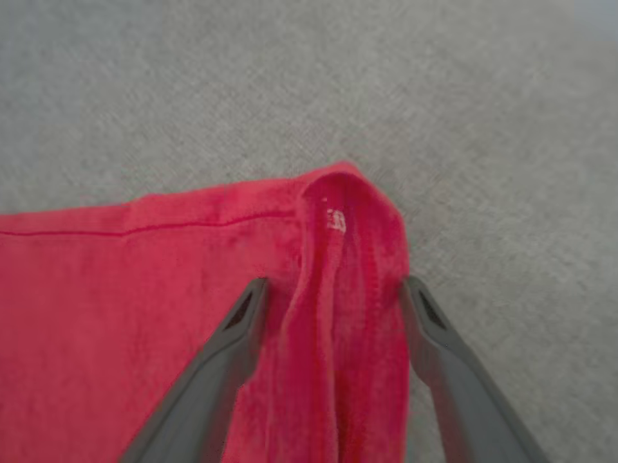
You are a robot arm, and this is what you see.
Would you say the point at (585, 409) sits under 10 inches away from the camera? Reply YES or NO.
YES
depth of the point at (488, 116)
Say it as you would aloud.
six inches
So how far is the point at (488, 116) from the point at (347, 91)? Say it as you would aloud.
three inches
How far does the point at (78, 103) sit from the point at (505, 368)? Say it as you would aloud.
ten inches
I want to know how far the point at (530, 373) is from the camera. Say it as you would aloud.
five inches
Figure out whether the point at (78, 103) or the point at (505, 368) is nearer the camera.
the point at (505, 368)
